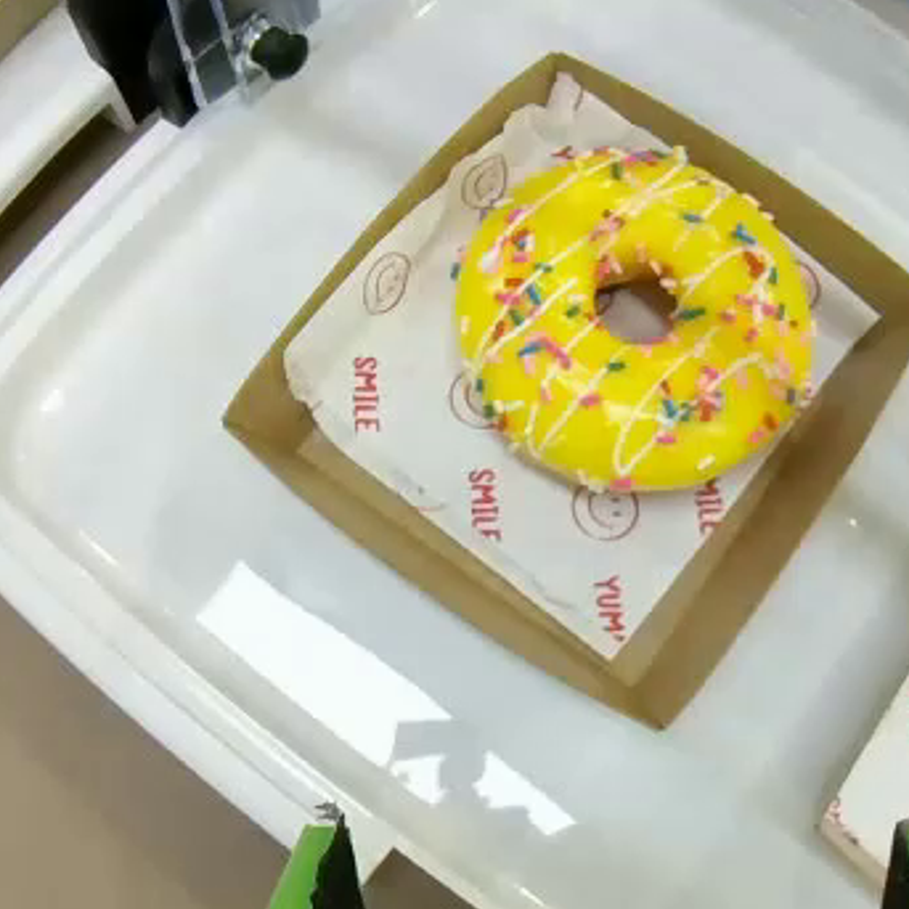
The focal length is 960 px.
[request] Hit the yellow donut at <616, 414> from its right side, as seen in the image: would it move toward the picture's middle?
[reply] Yes.
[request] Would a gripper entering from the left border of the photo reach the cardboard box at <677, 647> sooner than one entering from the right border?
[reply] No.
